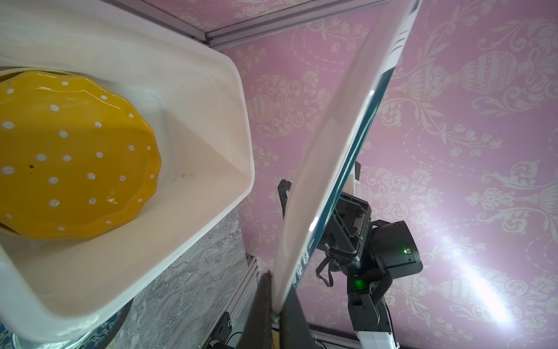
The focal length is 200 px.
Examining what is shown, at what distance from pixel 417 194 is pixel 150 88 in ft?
2.26

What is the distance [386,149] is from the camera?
54.1 centimetres

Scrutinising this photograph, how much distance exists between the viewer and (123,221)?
0.949ft

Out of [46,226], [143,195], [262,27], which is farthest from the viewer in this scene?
[262,27]

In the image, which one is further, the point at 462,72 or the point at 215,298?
the point at 215,298

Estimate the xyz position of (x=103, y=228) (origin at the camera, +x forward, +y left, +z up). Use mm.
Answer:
(269, 239, -74)

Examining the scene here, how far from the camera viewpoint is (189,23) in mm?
510

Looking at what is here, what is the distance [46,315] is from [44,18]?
202 mm

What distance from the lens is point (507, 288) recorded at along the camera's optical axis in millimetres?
535

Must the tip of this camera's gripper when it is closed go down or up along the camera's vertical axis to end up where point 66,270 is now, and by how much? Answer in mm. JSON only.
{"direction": "down", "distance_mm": 41}

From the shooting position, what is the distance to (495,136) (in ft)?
1.51

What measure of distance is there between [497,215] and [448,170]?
16.0 cm

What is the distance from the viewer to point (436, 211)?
21.35 inches

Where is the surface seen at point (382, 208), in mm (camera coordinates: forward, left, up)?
(587, -318, -103)

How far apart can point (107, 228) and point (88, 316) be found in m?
0.16

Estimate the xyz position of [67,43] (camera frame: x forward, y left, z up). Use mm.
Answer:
(192, 206, 117)

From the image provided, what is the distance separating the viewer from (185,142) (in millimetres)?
427

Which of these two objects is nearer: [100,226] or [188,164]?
[100,226]

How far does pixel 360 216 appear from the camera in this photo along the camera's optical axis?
24.2 cm

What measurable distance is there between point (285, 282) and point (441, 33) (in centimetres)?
61.7

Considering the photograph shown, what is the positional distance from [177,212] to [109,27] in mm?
223

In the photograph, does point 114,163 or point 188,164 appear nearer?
point 114,163

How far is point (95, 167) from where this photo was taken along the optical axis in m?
0.28

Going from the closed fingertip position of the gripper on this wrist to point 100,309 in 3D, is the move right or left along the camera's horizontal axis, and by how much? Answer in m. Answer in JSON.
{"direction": "left", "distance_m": 0.135}

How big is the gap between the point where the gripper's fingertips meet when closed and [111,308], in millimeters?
155

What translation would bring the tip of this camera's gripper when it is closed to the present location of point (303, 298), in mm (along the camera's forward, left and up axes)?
(682, -106, -421)

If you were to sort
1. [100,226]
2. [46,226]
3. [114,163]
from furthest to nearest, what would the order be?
[114,163] → [100,226] → [46,226]
